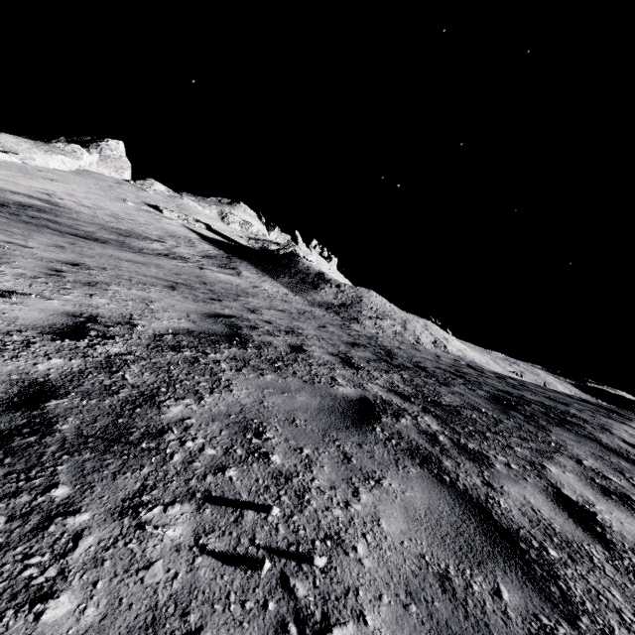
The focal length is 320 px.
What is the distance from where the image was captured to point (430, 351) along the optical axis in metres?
17.0

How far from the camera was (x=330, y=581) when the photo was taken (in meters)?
1.34

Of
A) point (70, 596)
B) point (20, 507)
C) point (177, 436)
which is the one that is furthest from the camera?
point (177, 436)

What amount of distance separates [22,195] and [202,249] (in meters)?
12.0

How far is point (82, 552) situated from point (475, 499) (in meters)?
2.36

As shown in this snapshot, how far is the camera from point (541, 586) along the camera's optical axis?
168 centimetres

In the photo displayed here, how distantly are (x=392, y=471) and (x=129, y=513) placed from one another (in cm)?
172

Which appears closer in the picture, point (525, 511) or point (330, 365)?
point (525, 511)

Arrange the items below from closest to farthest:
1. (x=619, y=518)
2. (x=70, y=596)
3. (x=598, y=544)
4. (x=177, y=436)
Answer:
(x=70, y=596) < (x=177, y=436) < (x=598, y=544) < (x=619, y=518)

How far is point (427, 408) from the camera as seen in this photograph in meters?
4.48

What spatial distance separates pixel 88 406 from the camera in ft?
6.89

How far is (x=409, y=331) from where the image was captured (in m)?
22.1

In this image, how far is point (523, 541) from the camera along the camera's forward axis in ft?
6.57

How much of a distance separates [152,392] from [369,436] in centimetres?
188

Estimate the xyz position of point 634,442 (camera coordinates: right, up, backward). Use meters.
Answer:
(5.58, -2.19, -5.59)

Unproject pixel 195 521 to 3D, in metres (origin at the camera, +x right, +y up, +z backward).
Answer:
(-0.56, -0.93, -1.45)

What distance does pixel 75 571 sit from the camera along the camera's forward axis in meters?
1.11

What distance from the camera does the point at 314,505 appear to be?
69.8 inches

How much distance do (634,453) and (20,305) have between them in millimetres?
8366

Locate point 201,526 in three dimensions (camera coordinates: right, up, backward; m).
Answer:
(-0.52, -0.94, -1.43)

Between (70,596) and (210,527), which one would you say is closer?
(70,596)

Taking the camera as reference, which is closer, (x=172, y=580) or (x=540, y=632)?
(x=172, y=580)

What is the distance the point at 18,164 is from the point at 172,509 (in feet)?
121
